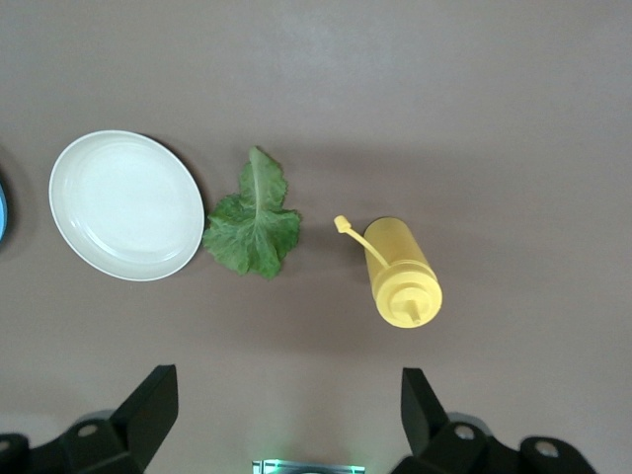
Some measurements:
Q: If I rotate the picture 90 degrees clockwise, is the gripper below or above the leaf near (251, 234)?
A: below
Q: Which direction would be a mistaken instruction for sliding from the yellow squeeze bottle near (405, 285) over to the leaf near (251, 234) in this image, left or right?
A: right
